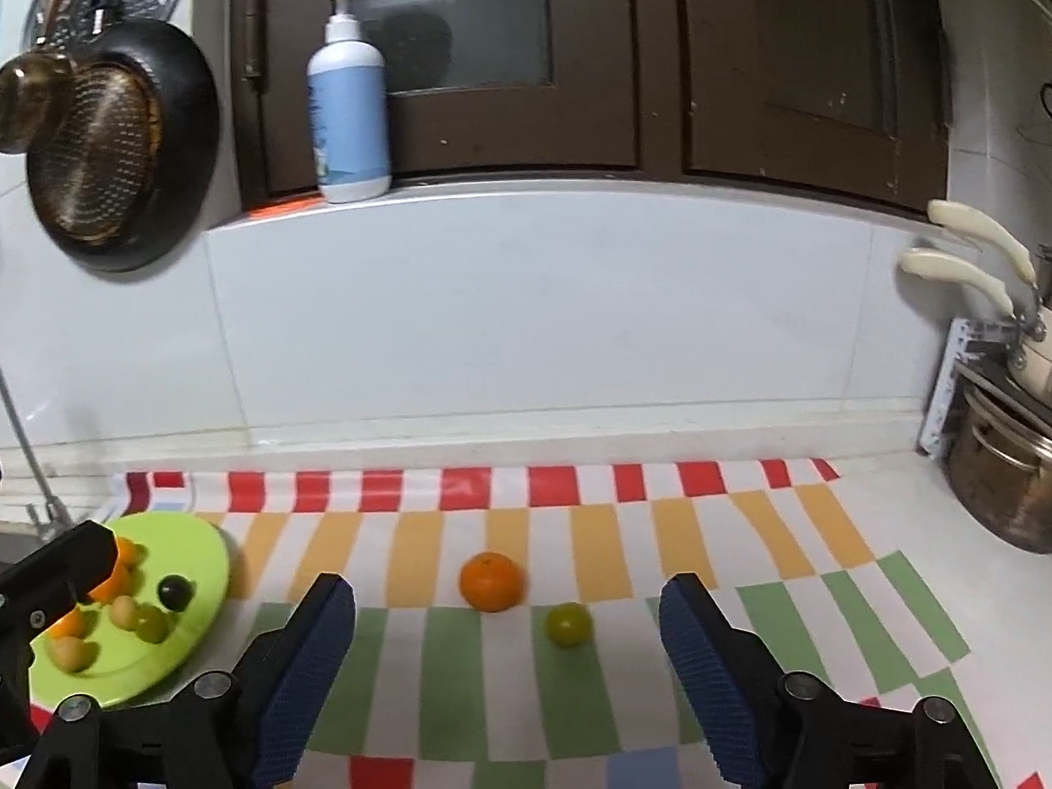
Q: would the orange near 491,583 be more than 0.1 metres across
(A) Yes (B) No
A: B
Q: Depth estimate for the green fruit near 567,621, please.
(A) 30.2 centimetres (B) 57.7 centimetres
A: A
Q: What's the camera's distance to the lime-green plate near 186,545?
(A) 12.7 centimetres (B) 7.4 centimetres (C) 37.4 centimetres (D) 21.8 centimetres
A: C
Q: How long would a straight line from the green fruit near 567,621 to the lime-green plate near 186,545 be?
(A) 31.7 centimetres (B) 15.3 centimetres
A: A
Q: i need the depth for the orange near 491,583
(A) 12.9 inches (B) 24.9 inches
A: A
